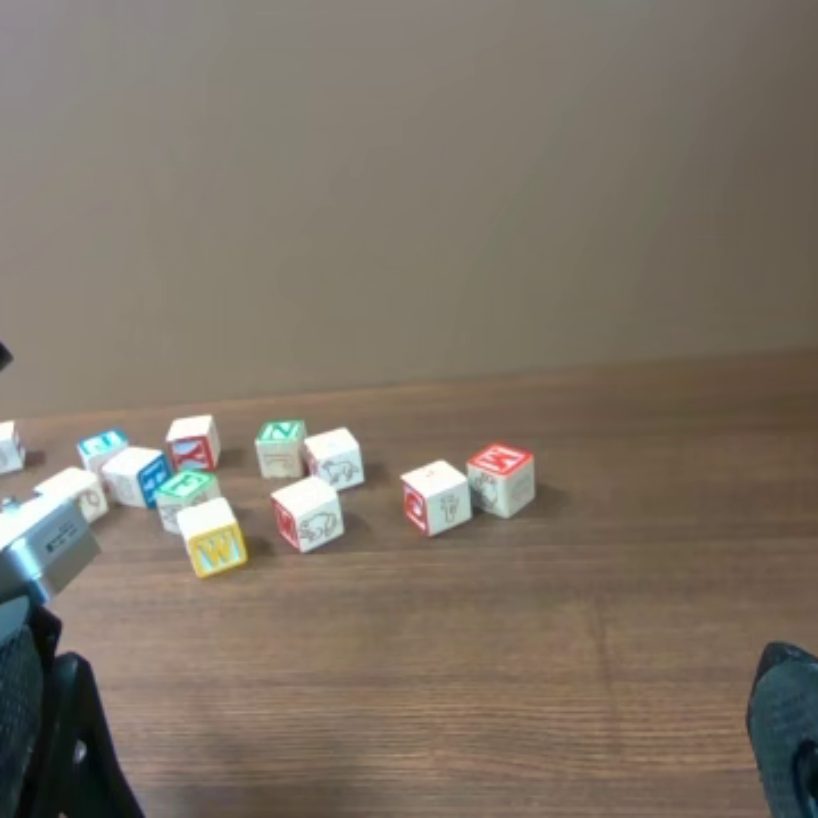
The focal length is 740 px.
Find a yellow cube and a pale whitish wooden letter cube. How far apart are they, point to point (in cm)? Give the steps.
Yellow cube: at (207, 521), depth ≈ 42.1 cm
Pale whitish wooden letter cube: at (435, 485), depth ≈ 43.1 cm
Gap in the image plane ≈ 13.2 cm
Depth gap = 43.1 - 42.1 = 1.0 cm
Distance = √(gap in the image plane² + depth gap²) = √(13.2² + 1.0²) = 13.2 cm
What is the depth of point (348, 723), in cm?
31.8
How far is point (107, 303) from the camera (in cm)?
62.3
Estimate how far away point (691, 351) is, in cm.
61.4
